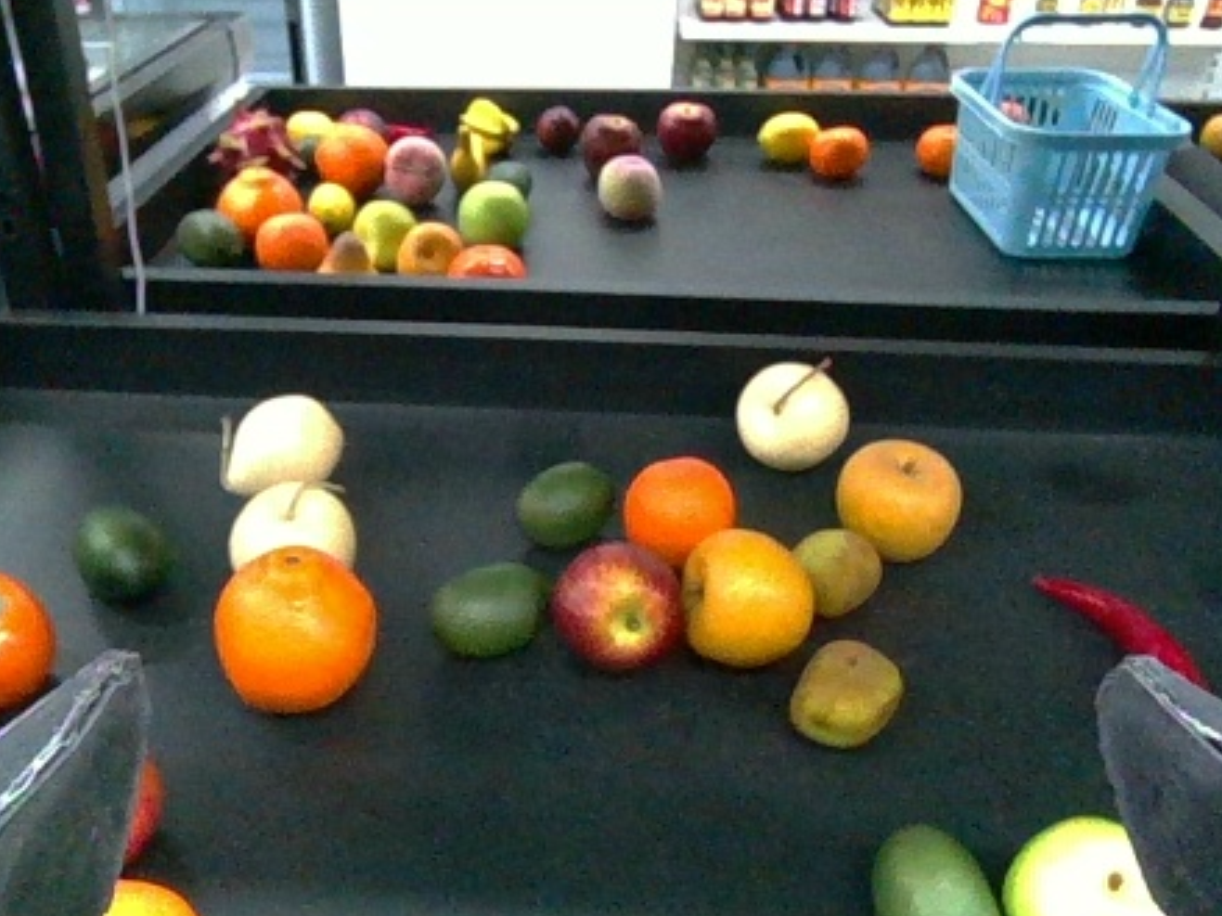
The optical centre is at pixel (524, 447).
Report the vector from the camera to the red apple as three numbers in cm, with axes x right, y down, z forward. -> (6.1, 9.8, 68.9)
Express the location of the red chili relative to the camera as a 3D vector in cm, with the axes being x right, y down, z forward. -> (40.0, 11.6, 73.6)
